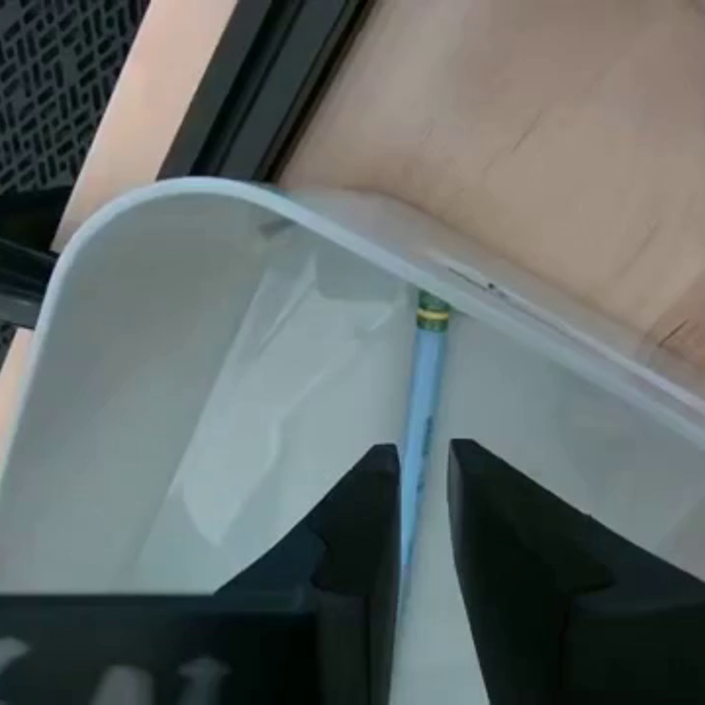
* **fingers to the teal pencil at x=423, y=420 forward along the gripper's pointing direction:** 51 millimeters
